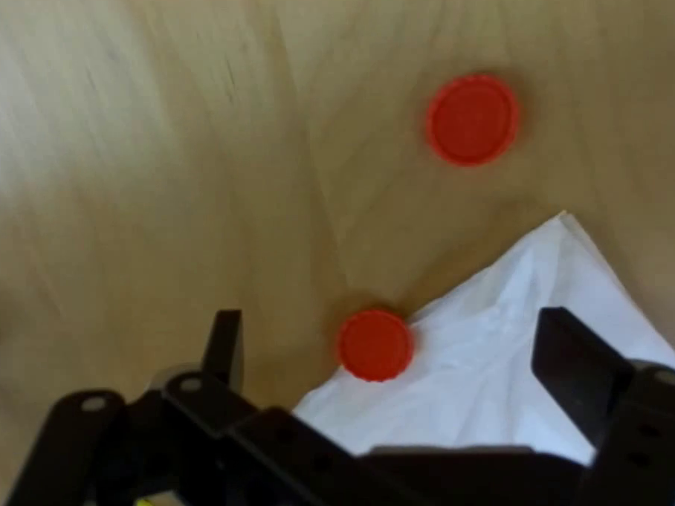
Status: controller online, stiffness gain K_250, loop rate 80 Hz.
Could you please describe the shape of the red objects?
The red objects are round and flat, like discs.
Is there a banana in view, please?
No, there is no banana in view.
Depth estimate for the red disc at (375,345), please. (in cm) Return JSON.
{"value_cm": 22.9}
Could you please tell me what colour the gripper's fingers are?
Black
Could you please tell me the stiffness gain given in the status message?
K_250
